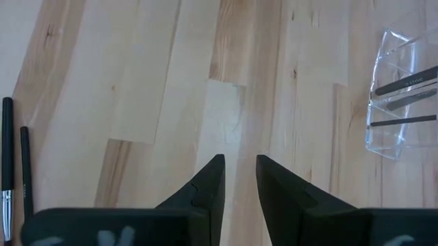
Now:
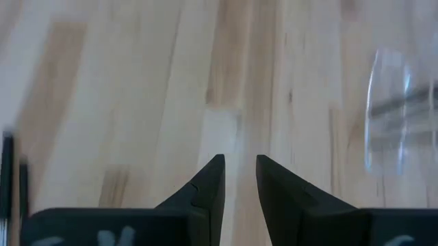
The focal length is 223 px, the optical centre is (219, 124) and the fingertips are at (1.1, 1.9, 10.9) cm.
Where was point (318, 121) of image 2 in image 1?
[322, 98]
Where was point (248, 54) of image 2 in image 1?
[254, 27]
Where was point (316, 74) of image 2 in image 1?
[323, 50]
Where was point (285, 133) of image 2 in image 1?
[287, 112]
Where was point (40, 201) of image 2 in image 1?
[42, 169]
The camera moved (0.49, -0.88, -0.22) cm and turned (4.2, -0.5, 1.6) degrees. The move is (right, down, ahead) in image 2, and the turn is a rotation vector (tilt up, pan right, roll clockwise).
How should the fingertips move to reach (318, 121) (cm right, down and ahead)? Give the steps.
In image 1: (322, 98)
Lens distortion: small
Corrected for the turn = (322, 98) rotated by (-4.2, 0.5, -1.6) degrees = (323, 112)
Disparity in y = 112 - 121 = -9 px, too small to triangulate
Depth: about 26.9 cm
Right of the camera: about 12.1 cm
Down from the camera: about -0.3 cm
Offset = (right, down, depth) - fingertips = (12.1, -0.3, 26.9) - (1.1, 1.9, 10.9) = (11.0, -2.2, 16.0) cm
Between the fingers? no
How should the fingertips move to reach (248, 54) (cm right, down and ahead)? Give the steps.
In image 1: (254, 27)
Lens distortion: small
Corrected for the turn = (254, 27) rotated by (-4.2, 0.5, -1.6) degrees = (253, 45)
Disparity in y = 45 - 54 = -9 px, too small to triangulate
Depth: about 27.4 cm
Right of the camera = (x - centre x) * depth / focal length = (248 - 219) * 27.4 / 223 = 3.6 cm
Down from the camera = (y - centre y) * depth / focal length = (54 - 124) * 27.4 / 223 = -8.6 cm
Offset = (right, down, depth) - fingertips = (3.6, -8.6, 27.4) - (1.1, 1.9, 10.9) = (2.5, -10.5, 16.5) cm
Between the fingers? no
